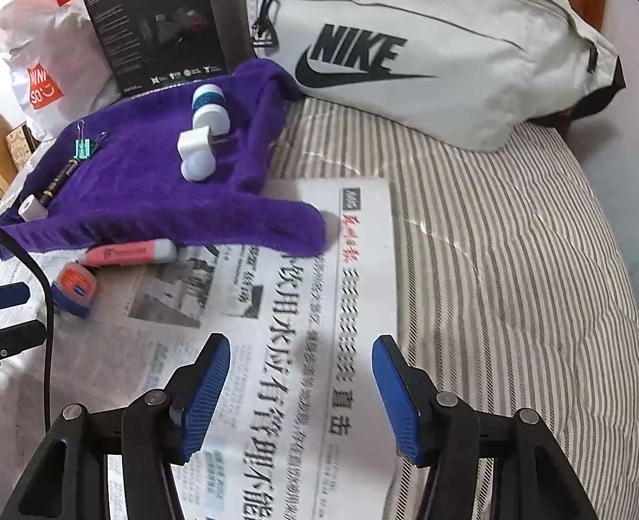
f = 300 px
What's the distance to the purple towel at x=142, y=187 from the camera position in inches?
9.2
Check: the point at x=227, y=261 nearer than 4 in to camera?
no
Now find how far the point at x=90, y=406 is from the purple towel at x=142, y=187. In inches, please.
7.6
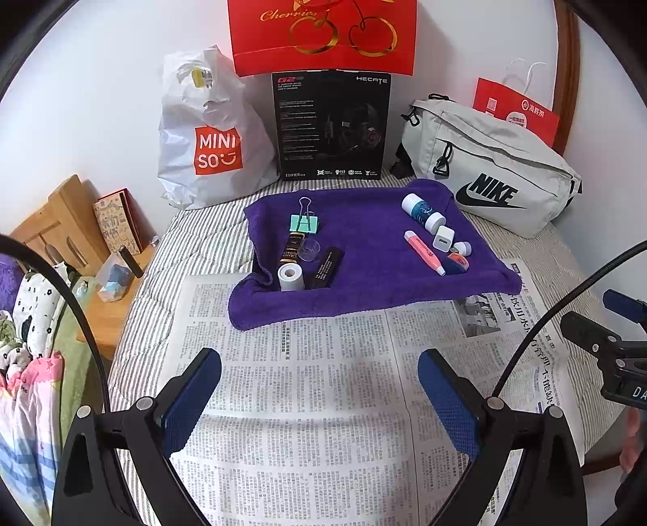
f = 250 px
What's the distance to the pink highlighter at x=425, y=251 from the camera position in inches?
12.9
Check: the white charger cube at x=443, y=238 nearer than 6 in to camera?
no
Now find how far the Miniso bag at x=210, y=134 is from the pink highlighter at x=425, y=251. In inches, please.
15.0
